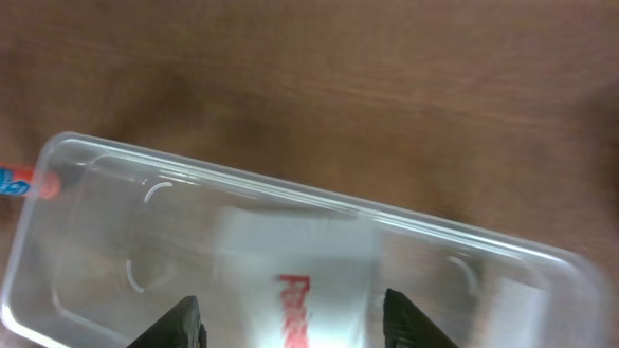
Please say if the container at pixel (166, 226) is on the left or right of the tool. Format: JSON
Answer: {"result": "left"}
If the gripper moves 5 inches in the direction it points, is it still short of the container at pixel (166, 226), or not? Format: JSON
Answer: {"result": true}
